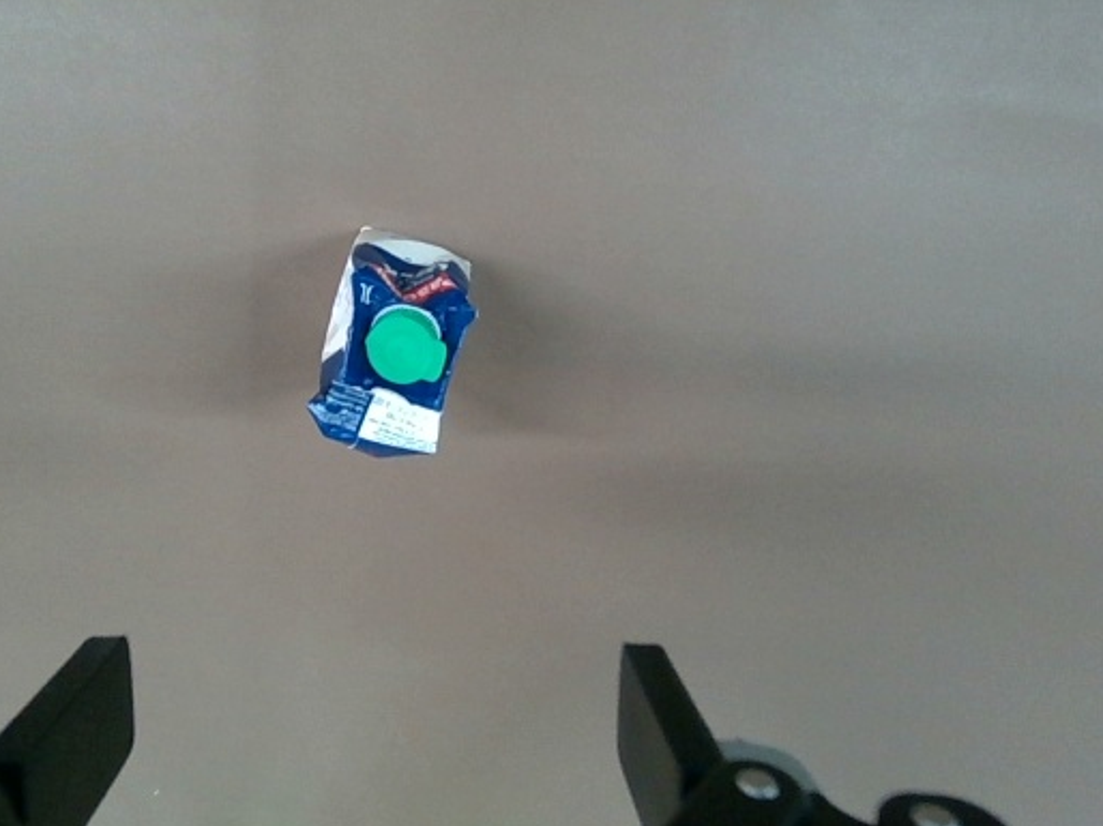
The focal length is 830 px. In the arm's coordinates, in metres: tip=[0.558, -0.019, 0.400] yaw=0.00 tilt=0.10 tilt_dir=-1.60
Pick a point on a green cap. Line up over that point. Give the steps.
Green cap: pixel (406, 352)
Where the gripper would land: (410, 394)
Error right in the picture: about -0.002 m
Error up in the picture: about 0.020 m
Picture right, in the arm's axes = (cos(yaw), sin(yaw)) = (cos(0.00), sin(0.00)) = (1.000, 0.000)
Picture up, in the arm's axes = (-sin(yaw), cos(yaw)) = (0.000, 1.000)
Move = error right * picture right + error up * picture up = -0.002 * (1.000, 0.000) + 0.020 * (0.000, 1.000) = (-0.002, 0.020) m
Target = tip + move = (0.558, -0.019) + (-0.002, 0.020) = (0.556, 0.001) m
Length of the move = sqrt((-0.002)^2 + 0.020^2) = 0.02010 m
Lined up before moving (within 0.02 m)? 0.02010 >= 0.02, so no
